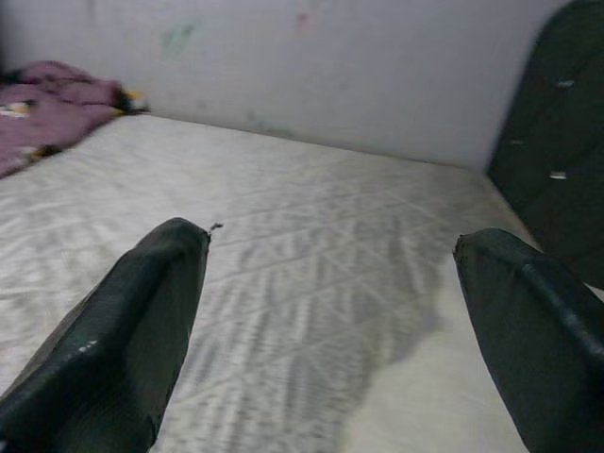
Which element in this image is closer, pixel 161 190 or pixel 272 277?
pixel 272 277

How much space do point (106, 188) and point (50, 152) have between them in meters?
0.267

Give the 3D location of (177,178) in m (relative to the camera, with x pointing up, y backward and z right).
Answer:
(0.114, -1.006, -0.325)

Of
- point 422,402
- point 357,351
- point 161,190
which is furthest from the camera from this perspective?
point 161,190

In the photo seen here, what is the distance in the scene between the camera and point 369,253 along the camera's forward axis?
2.678 feet

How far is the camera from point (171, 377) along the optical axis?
8.1 cm

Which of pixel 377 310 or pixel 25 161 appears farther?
pixel 25 161

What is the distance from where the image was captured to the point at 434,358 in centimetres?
41.5

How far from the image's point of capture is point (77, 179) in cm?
94.1

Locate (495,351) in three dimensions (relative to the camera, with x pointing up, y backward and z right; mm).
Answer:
(-28, -84, 42)

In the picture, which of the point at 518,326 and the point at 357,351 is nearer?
the point at 518,326

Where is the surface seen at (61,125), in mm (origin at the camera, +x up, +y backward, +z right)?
(286, -1136, -711)

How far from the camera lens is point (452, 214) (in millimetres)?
1023

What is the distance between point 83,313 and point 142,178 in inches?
39.49

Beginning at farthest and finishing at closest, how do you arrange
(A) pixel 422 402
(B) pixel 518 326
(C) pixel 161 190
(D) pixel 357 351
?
(C) pixel 161 190 → (D) pixel 357 351 → (A) pixel 422 402 → (B) pixel 518 326

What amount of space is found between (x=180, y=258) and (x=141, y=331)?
0.065ft

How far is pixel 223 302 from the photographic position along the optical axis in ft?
2.078

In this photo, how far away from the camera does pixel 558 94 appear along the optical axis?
3.105 ft

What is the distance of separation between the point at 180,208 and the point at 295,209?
0.269 m

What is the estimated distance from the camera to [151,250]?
0.076 m

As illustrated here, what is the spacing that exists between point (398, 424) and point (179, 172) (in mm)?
869

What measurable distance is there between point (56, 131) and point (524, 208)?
130.9 centimetres

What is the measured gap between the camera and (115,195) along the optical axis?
89.3 centimetres
